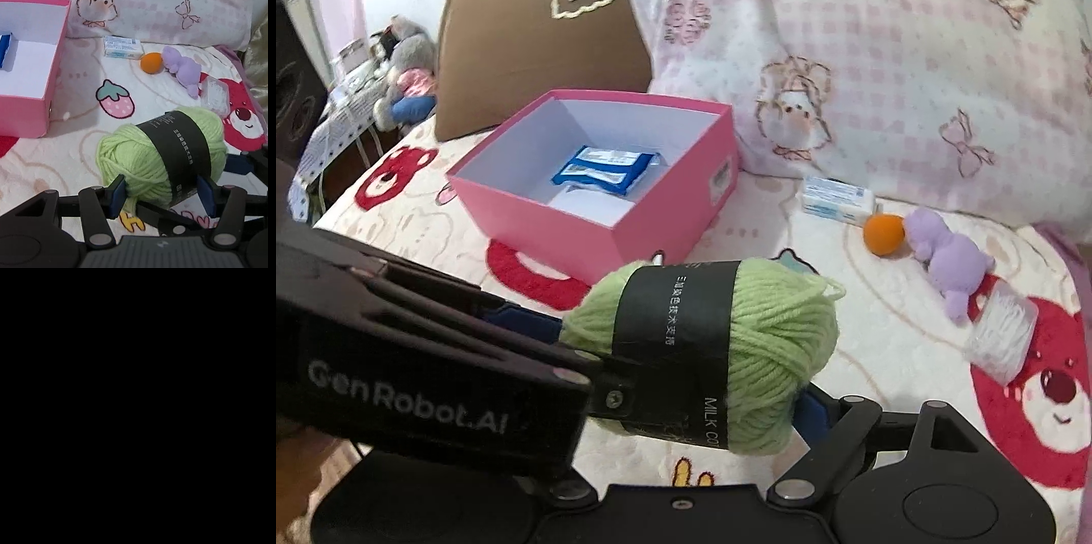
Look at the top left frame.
The orange ball at (151, 63) measures 4.6 centimeters across.
When the light green yarn skein at (159, 152) and the white-blue soap packet at (123, 47) are compared by distance to the camera, the closer is the light green yarn skein.
Comparing the bed cover at (16, 181) with the orange ball at (151, 63), the nearer to the camera is the bed cover.
Measured in 3D, the distance from the white-blue soap packet at (123, 47) to the purple plush toy at (184, 70) is 13.2 centimeters.
